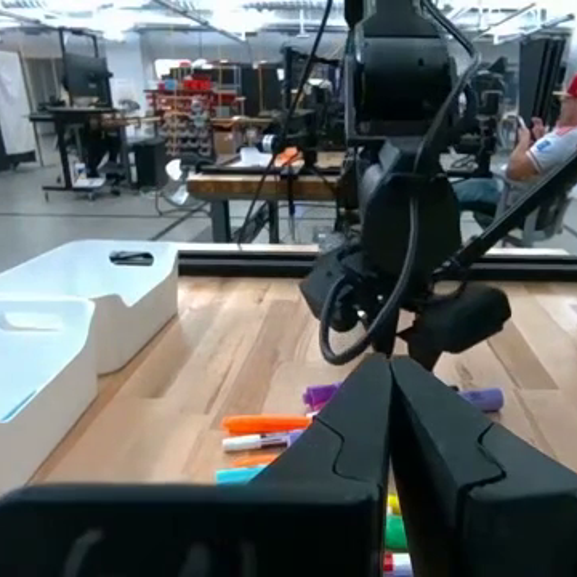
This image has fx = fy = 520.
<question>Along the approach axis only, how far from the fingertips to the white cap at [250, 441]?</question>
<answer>23.4 cm</answer>
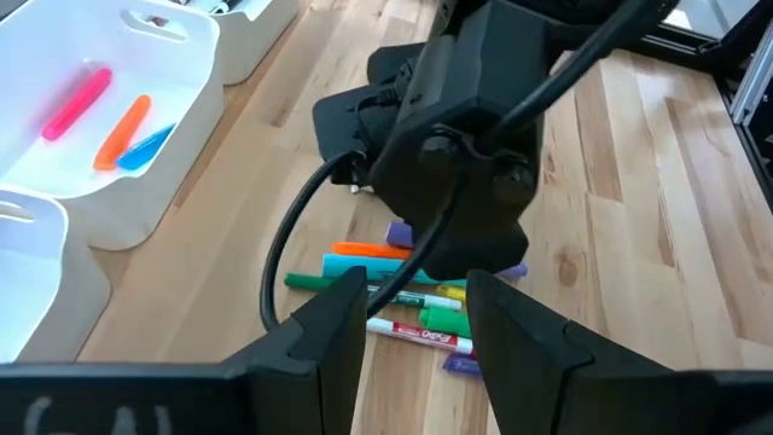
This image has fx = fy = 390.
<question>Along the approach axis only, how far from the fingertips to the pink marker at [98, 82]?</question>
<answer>27.8 cm</answer>
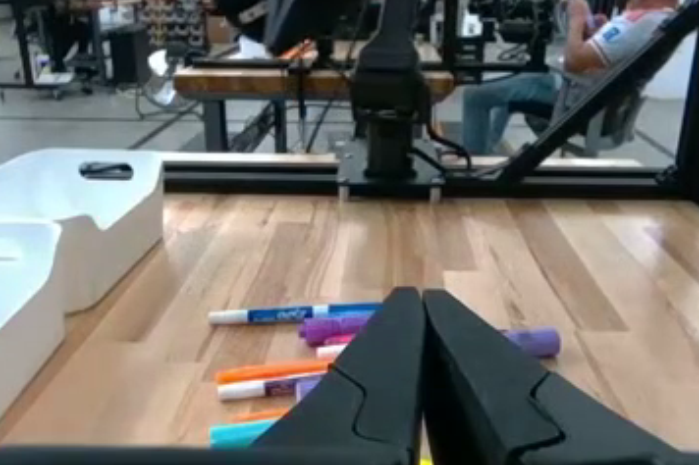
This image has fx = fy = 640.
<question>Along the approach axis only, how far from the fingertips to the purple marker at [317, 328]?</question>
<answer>30.4 cm</answer>
